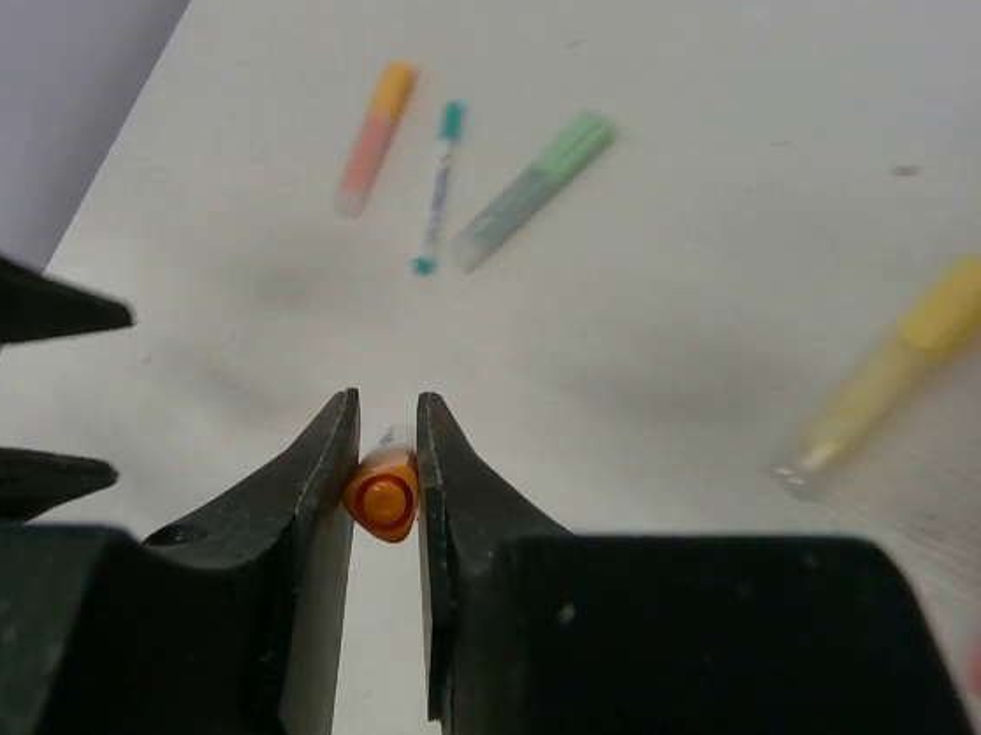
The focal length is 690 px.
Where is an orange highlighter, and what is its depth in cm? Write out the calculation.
Location: (396, 81)
Edge pixels: (343, 215), (404, 63)
Size in the image = sqrt((404 - 343)**2 + (215 - 63)**2) = 164 px
Real size ~ 11.8 cm
Distance = focal length * real size / size in the image = 690 * 11.8 / 164 = 49.6 cm
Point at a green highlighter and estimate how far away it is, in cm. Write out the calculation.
Location: (591, 130)
Edge pixels: (457, 264), (605, 118)
Size in the image = sqrt((605 - 457)**2 + (264 - 118)**2) = 208 px
Real size ~ 11.8 cm
Distance = focal length * real size / size in the image = 690 * 11.8 / 208 = 39.1 cm
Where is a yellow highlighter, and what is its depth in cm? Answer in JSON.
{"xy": [932, 333], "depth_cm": 26.8}
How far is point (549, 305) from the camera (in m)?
0.384
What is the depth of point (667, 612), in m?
0.032
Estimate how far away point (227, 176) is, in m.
0.600
